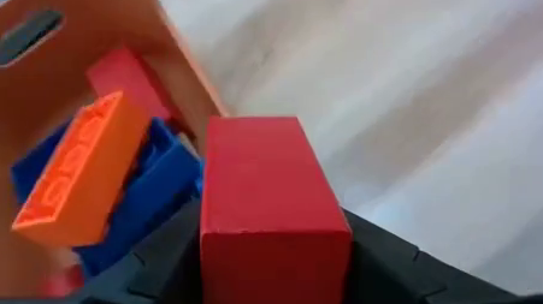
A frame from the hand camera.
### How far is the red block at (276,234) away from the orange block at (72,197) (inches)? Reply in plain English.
The vector from the red block at (276,234) to the orange block at (72,197) has a length of 3.9 in.

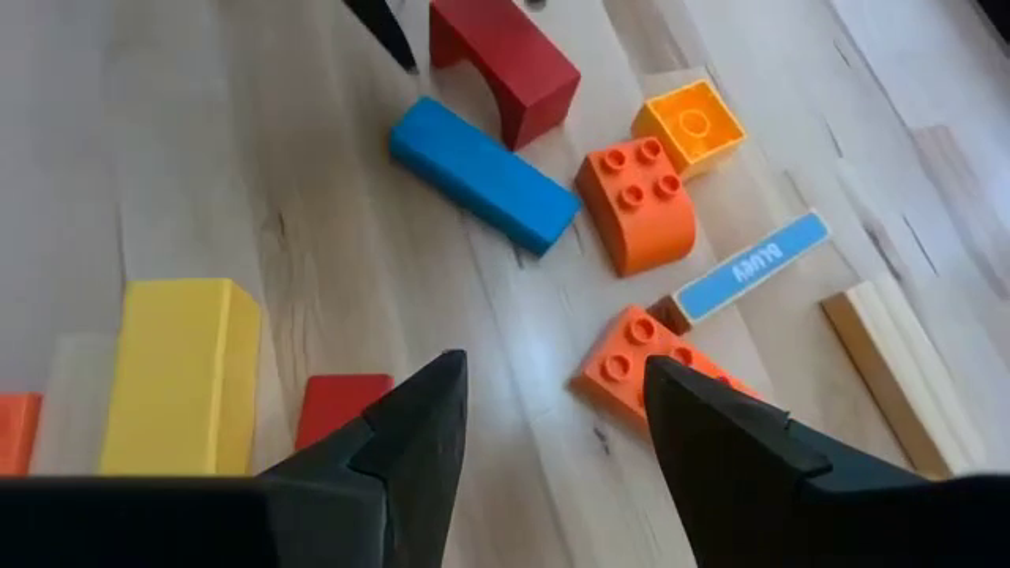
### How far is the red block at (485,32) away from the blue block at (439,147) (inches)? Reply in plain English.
The vector from the red block at (485,32) to the blue block at (439,147) has a length of 1.9 in.

